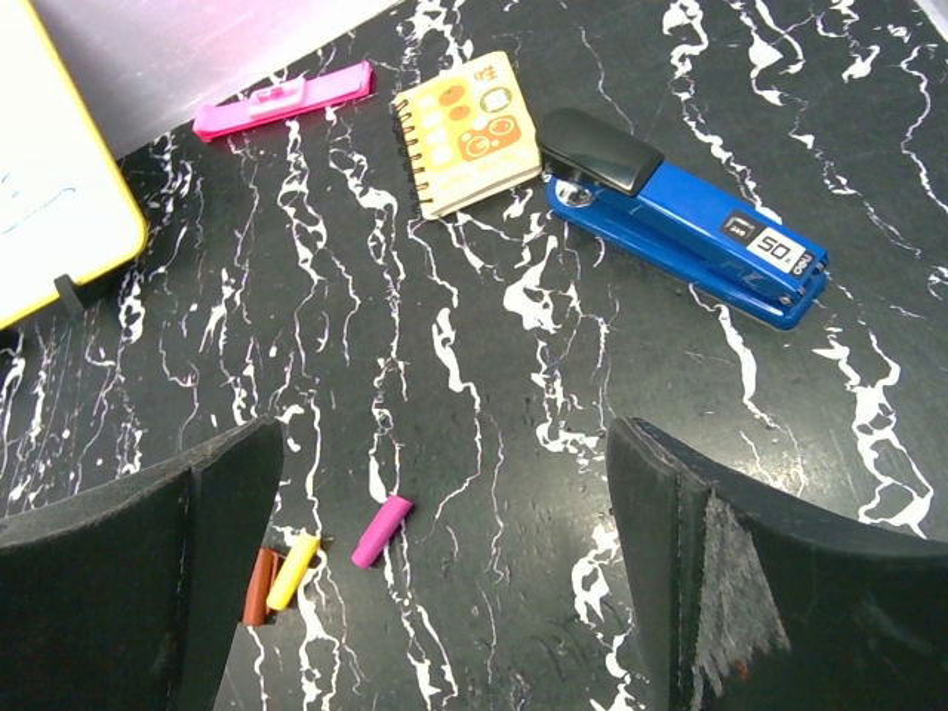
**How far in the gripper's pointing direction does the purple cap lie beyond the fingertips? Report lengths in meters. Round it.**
0.04 m

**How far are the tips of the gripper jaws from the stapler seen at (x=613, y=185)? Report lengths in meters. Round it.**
0.17 m

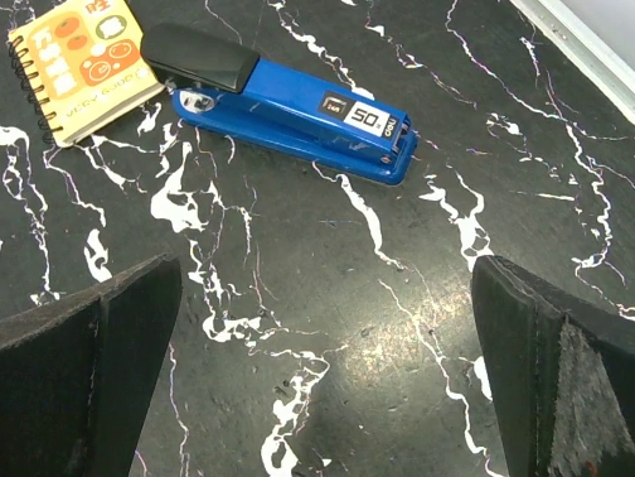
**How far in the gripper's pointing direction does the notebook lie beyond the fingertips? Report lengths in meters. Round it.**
0.19 m

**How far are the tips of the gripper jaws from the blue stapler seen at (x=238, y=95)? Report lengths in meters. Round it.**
0.13 m

